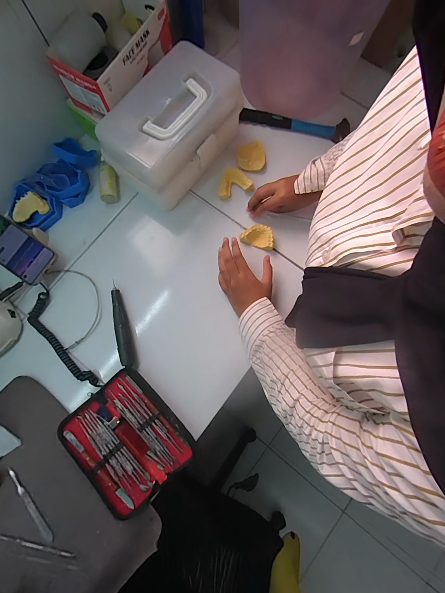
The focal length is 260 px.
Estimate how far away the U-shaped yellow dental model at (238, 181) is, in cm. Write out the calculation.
Opposite edges: (218, 186), (253, 186)
Physical size across the line of sight ≈ 7.4 cm
Size in pixels = 253 - 218 = 35 px
Distance from the camera = focal length · physical size / size in pixels = 260 · 7.4 / 35 = 55.0 cm
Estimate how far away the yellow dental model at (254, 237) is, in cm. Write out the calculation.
Opposite edges: (239, 235), (274, 245)
Physical size across the line of sight ≈ 7.2 cm
Size in pixels = √((274 - 239)² + (245 - 235)²) = 36 px
Distance from the camera = focal length · physical size / size in pixels = 260 · 7.2 / 36 = 52.0 cm
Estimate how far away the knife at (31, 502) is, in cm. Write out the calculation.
Opposite edges: (9, 468), (52, 543)
Physical size across the line of sight ≈ 14.7 cm
Size in pixels = √((52 - 9)² + (543 - 468)²) = 86 px
Distance from the camera = focal length · physical size / size in pixels = 260 · 14.7 / 86 = 44.4 cm
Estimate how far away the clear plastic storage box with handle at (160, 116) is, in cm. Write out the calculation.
Opposite edges: (226, 65), (126, 182)
Physical size across the line of sight ≈ 29.6 cm
Size in pixels = √((226 - 126)² + (182 - 65)²) = 154 px
Distance from the camera = focal length · physical size / size in pixels = 260 · 29.6 / 154 = 50.0 cm
